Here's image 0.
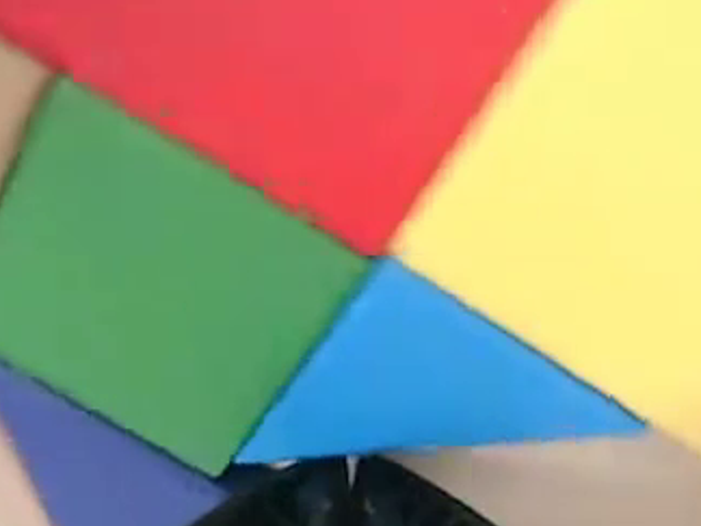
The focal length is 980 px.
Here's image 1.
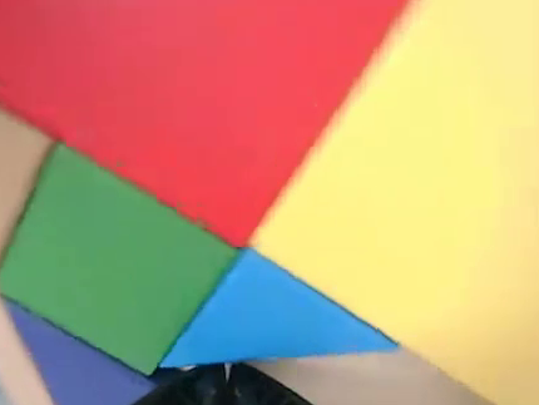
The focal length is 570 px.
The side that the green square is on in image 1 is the left.
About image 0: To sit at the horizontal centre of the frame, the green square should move right.
